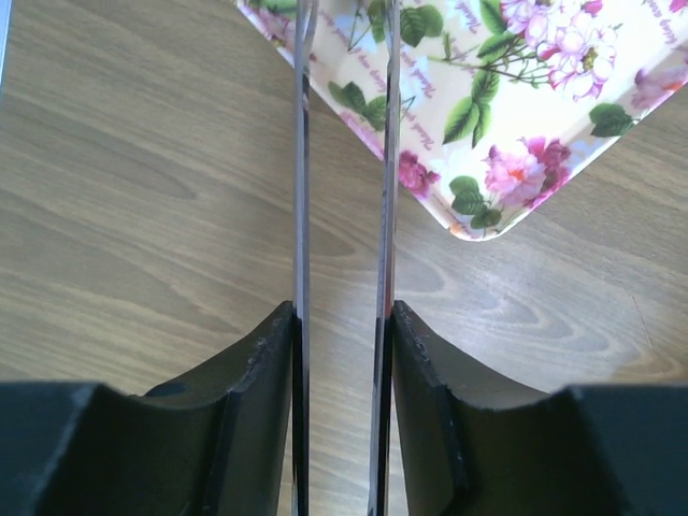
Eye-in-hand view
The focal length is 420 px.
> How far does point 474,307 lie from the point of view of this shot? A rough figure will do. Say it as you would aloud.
twenty-five centimetres
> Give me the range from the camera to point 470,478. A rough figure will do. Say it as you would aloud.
six centimetres
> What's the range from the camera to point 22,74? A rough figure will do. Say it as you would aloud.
twenty-two centimetres
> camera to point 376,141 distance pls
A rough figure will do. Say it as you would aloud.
twenty-one centimetres
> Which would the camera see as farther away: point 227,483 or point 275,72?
point 275,72
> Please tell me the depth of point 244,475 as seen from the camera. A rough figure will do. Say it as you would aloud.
eight centimetres
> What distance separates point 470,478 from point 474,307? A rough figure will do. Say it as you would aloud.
twenty centimetres
